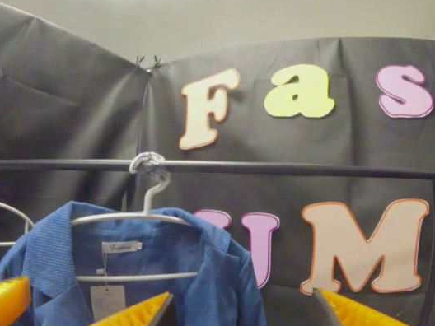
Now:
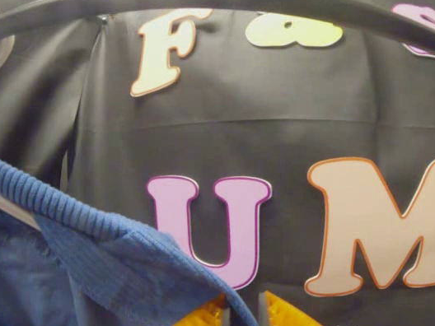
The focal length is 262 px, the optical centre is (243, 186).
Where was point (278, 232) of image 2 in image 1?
[283, 250]
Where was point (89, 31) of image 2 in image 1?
[139, 83]
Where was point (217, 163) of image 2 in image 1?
[243, 203]
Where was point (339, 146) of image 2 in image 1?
[325, 193]
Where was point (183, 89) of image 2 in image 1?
[219, 147]
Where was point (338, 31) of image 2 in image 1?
[331, 103]
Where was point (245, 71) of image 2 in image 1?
[264, 136]
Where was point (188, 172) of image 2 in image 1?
[223, 208]
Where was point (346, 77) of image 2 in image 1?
[334, 141]
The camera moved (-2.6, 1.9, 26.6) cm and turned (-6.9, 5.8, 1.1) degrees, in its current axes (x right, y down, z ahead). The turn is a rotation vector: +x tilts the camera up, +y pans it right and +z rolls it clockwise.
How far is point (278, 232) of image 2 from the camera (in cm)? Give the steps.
Match in image 1: (283, 250)
Lens distortion: too large to triangulate
Estimated depth ≈ 49.3 cm
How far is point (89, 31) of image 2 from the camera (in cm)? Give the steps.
Match in image 1: (139, 83)
Lens distortion: too large to triangulate
Estimated depth ≈ 75.2 cm
